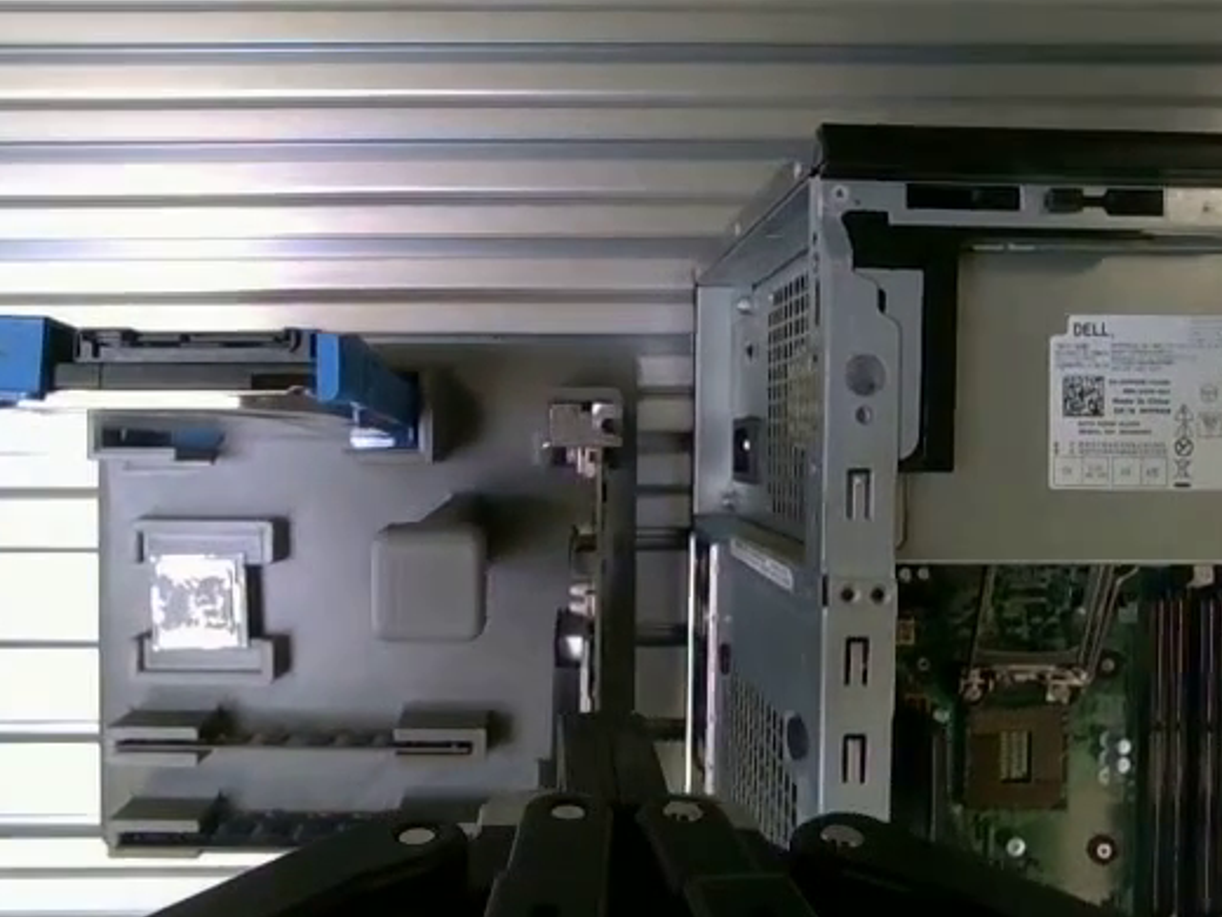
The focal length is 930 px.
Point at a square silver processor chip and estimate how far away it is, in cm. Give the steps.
Pixel: (196, 588)
Endpoints: (151, 603), (245, 603)
Apparent size = 245 - 151 = 94 px
Actual size ≈ 3.7 cm
Distance = focal length × actual size / apparent size = 930 × 3.7 / 94 = 36.6 cm
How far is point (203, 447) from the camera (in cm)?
36.1
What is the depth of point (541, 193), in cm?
37.8
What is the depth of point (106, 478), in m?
0.372
